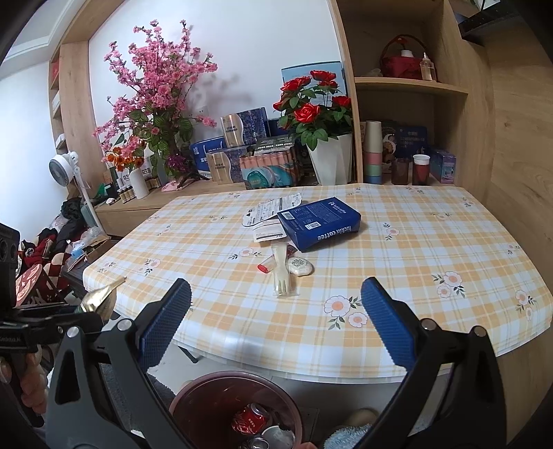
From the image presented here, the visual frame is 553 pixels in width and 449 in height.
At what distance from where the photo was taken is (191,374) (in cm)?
61.7

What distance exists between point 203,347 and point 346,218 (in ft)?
1.153

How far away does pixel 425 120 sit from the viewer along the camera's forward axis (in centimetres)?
72.4

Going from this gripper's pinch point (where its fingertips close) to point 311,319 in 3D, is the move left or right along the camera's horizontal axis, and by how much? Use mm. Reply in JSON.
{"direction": "right", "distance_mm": 48}

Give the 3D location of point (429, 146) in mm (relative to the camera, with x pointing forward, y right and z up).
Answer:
(731, 683, 338)

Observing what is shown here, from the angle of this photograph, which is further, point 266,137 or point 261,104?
point 261,104

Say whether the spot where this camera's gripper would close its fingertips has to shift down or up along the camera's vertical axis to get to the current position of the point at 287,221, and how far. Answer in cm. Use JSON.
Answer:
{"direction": "up", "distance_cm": 3.7}

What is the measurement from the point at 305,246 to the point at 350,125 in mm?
462

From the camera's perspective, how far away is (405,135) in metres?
0.755

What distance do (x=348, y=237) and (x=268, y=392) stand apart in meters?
0.368

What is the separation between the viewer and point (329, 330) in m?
0.253

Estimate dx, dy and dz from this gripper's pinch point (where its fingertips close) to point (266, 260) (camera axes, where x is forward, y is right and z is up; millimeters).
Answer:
(265, -21, -37)

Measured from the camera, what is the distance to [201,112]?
1083 mm

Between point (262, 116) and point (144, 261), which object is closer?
point (144, 261)

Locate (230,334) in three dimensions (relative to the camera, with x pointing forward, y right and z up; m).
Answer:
(0.272, -0.068, -0.162)

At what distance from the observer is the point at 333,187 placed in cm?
68.0

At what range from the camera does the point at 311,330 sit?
0.260 metres

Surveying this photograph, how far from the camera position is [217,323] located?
0.954 ft

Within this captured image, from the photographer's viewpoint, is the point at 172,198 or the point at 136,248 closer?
the point at 136,248

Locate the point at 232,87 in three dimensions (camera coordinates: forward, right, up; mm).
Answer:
(962, -237, 716)

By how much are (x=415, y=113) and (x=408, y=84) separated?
1.231ft

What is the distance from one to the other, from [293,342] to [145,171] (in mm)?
1468

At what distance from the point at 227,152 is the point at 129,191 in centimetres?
86.3

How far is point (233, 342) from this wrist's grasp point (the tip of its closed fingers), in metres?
0.198

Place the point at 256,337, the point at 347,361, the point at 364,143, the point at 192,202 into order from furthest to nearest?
the point at 192,202 → the point at 364,143 → the point at 256,337 → the point at 347,361

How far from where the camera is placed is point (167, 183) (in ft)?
4.009

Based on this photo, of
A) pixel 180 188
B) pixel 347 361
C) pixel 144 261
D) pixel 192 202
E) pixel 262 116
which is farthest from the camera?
pixel 180 188
